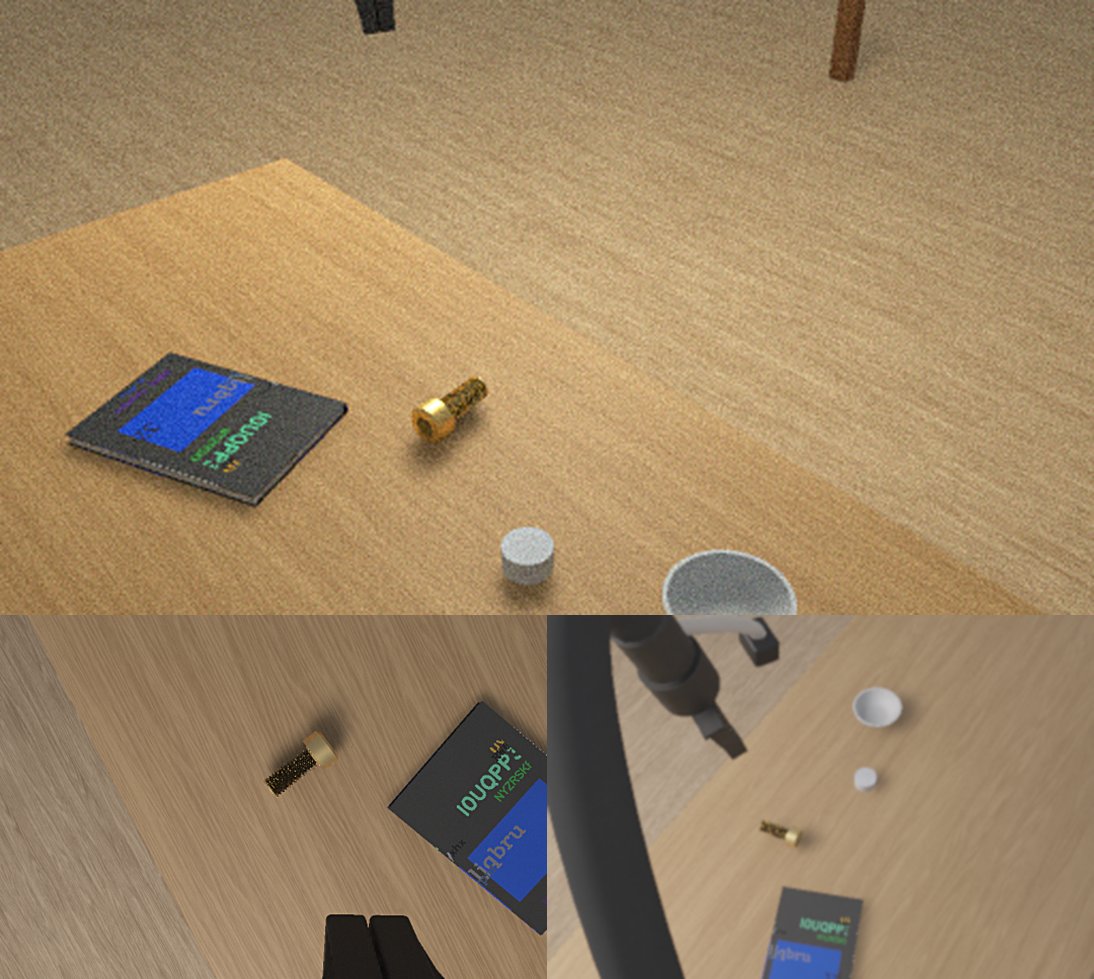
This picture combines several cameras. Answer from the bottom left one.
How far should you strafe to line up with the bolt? About 0.6 cm left.
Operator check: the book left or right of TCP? For the book, it's right.
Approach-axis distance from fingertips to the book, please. About 27.0 cm, forward only.
